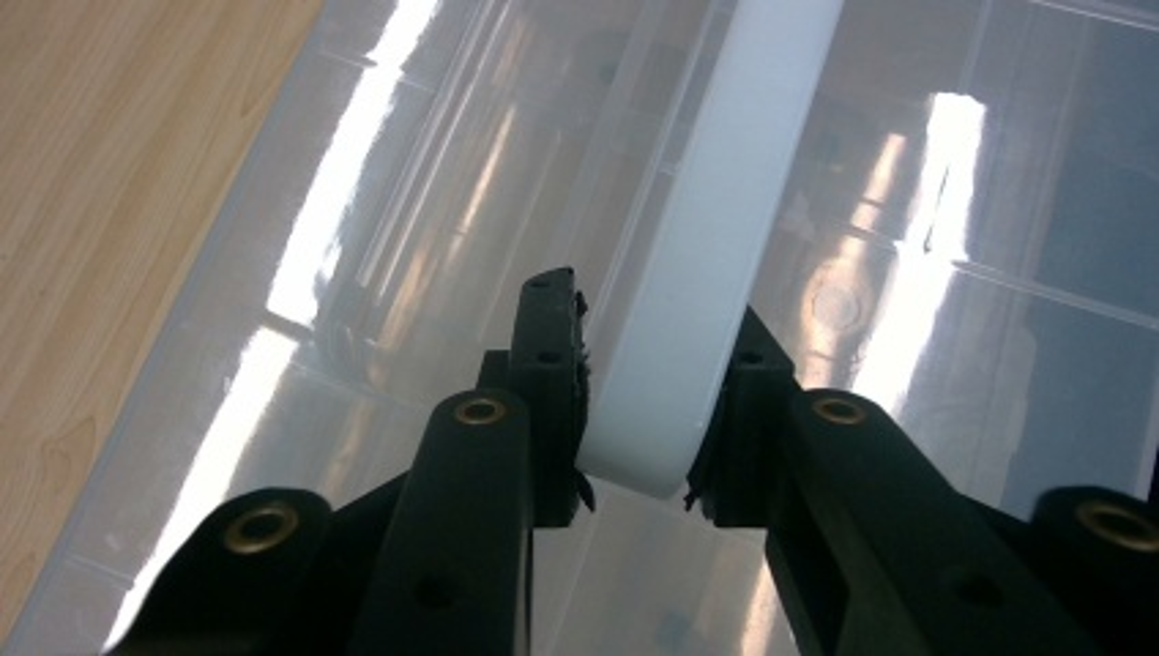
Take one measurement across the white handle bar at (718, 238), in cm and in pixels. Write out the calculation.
Physical size ≈ 1.5 cm
Edge pixels: (664, 220), (762, 253)
Size in the image = √((762 − 664)² + (253 − 220)²) = 103 px
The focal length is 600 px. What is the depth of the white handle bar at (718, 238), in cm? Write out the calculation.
Depth = focal length × physical size / size in the image = 600 × 1.5 / 103 = 8.7 cm
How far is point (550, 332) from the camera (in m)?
0.095
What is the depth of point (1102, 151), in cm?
30.3
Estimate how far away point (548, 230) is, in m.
0.302
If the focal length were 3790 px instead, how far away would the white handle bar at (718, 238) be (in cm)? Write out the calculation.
Depth = focal length × physical size / size in the image = 3790 × 1.5 / 103 = 55.2 cm
